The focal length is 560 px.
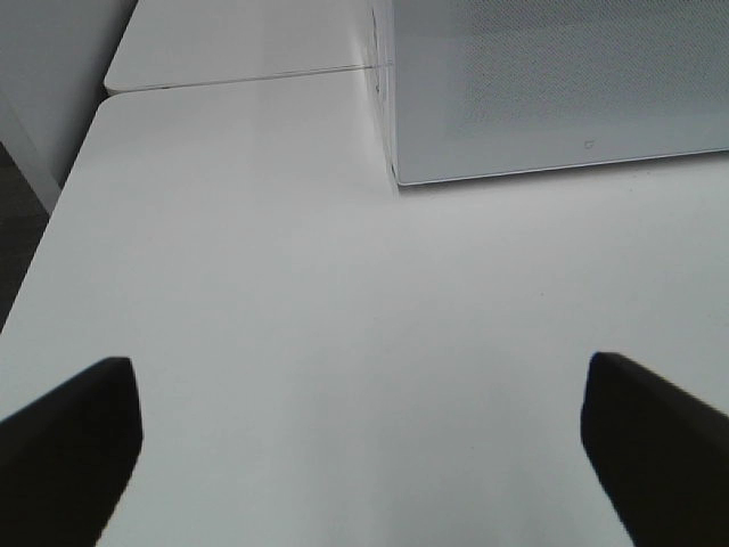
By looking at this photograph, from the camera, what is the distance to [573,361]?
39.5 centimetres

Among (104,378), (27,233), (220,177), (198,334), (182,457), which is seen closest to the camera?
(104,378)

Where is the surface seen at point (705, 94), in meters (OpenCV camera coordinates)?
(0.280, -0.126, 0.464)

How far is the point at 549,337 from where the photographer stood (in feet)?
1.34

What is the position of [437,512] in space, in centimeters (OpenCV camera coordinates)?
(4.5, 15.6, 33.7)

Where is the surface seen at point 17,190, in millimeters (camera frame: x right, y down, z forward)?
(-1018, -171, 1677)

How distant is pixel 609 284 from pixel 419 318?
14.9 centimetres

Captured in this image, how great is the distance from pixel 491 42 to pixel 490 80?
0.104 ft

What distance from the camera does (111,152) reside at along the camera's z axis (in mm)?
614

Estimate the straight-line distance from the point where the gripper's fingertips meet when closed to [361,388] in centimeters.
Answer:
28.3

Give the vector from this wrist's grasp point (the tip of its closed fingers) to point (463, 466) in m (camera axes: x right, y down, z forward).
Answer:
(0.063, 0.104, 0.232)

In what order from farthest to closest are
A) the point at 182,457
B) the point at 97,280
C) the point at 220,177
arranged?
1. the point at 220,177
2. the point at 97,280
3. the point at 182,457

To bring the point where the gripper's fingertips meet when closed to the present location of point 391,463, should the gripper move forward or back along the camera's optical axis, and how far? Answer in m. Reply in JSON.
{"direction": "forward", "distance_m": 0.238}

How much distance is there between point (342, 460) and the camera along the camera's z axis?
1.187 ft

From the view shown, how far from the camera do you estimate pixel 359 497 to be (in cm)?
34.6

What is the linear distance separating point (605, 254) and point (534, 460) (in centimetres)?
18.7

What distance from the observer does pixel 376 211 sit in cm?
51.4

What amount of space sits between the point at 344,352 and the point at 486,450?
0.12 metres

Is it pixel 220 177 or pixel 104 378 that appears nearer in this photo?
pixel 104 378

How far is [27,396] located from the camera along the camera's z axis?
16.38 inches

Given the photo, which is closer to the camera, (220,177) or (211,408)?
(211,408)

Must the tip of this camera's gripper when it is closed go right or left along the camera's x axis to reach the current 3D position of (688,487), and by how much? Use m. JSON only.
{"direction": "right", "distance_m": 0.051}

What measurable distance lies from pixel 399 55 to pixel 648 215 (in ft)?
0.83

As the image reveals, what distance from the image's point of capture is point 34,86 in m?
0.58

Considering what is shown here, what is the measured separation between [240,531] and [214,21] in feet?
2.26

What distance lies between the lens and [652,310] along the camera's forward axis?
1.368ft

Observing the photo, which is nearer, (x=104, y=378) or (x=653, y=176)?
(x=104, y=378)
